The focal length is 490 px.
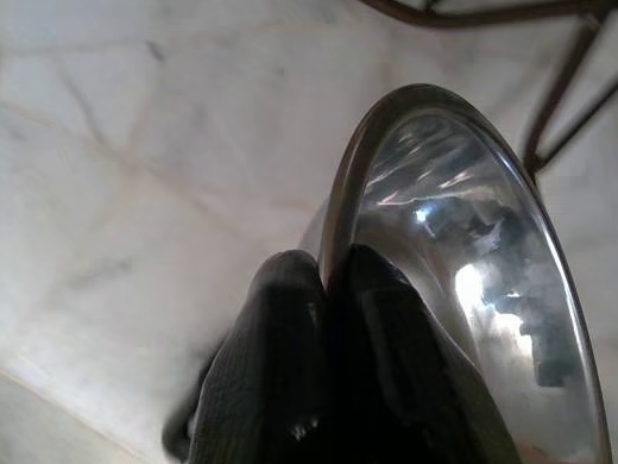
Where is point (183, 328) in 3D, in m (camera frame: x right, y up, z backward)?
(-0.170, -0.132, -0.645)

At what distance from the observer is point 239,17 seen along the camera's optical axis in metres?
0.738

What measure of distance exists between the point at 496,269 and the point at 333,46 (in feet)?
2.113

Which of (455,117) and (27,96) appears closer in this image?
(455,117)

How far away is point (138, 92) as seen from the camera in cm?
67.0

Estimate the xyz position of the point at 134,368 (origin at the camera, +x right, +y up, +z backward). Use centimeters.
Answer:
(-23.1, -18.1, -62.6)

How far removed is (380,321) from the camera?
6.8 centimetres

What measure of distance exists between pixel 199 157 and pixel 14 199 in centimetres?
24.9

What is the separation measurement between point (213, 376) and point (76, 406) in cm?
64.7

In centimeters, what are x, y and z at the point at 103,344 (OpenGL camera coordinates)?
(-27.1, -14.9, -62.2)

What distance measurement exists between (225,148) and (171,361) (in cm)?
30.4

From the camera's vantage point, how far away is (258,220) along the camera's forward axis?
68.3cm

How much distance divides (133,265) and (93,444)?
23.5cm

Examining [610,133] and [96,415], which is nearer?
[96,415]

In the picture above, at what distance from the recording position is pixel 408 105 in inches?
5.31

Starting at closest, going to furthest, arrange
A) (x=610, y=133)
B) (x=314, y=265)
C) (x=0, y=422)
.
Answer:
(x=314, y=265) → (x=0, y=422) → (x=610, y=133)

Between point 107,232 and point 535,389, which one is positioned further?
point 107,232

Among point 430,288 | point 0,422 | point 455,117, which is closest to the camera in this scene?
point 455,117

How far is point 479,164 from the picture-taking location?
7.32 inches

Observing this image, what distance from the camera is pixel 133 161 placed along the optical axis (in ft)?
2.152

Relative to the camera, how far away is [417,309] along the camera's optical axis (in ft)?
0.233

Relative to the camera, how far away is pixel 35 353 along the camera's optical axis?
0.605m

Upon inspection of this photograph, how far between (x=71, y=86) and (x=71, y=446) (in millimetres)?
481
